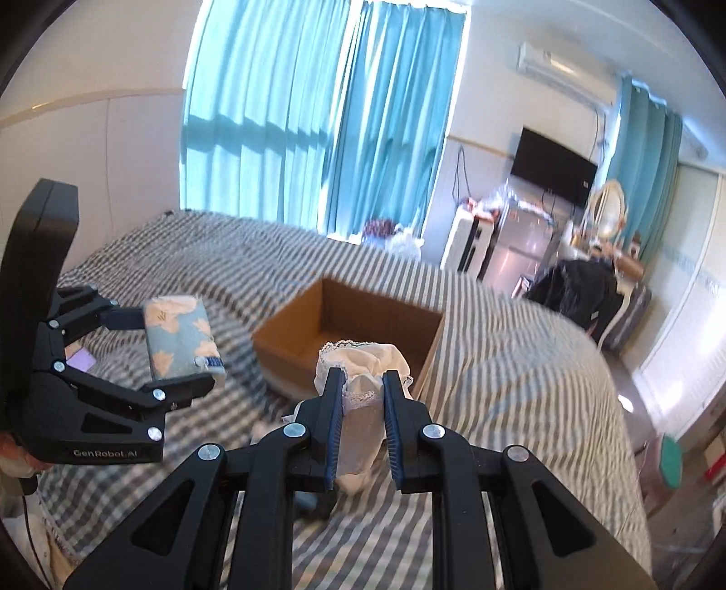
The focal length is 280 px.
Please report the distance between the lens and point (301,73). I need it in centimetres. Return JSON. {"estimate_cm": 128.3}
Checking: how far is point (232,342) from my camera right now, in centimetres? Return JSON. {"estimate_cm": 42.3}
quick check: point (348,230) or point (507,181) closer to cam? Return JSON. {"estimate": "point (507,181)"}
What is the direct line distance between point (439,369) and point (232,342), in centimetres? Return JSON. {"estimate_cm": 35.6}
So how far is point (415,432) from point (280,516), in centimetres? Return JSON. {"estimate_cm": 4.7}
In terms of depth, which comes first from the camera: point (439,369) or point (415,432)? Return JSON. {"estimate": "point (415,432)"}
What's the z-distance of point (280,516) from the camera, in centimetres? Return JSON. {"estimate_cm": 4.4}
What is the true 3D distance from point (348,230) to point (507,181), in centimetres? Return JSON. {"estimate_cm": 150.1}
